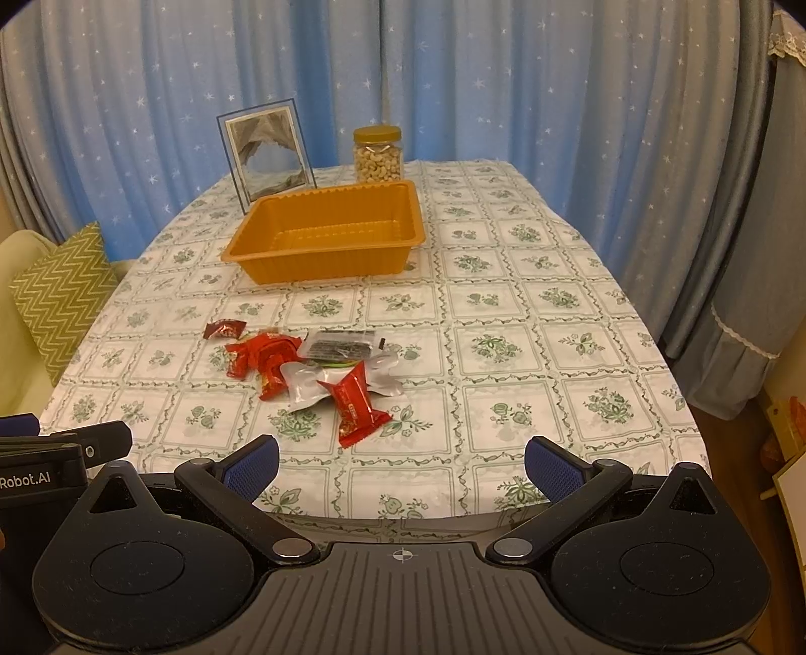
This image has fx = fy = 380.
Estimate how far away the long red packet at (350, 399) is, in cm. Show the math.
True span ≈ 5.6 cm
Opposite edges: (341, 379), (368, 436)
Apparent span = √((368 - 341)² + (436 - 379)²) = 63 px
Depth = focal length × true span / apparent span = 380 × 5.6 / 63 = 33.8 cm
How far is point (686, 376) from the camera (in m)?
1.192
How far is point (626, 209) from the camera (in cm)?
106.2
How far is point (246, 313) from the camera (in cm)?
46.7
